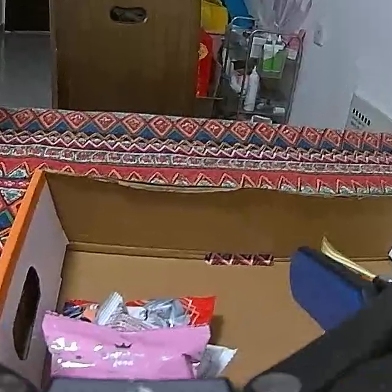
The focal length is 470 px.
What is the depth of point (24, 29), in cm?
470.5
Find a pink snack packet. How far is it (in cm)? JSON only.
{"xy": [125, 354], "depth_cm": 19.1}
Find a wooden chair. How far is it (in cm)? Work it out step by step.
Position in the image: (125, 43)
Edge pixels: (50, 37), (198, 45)
Apparent size = √((198 - 50)² + (45 - 37)²) = 148 px
Physical size ≈ 37.8 cm
Depth = focal length · physical size / apparent size = 470 · 37.8 / 148 = 120.0 cm
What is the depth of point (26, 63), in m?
3.587
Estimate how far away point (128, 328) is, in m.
0.226
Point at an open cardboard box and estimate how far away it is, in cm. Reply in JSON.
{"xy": [231, 212], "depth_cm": 35.6}
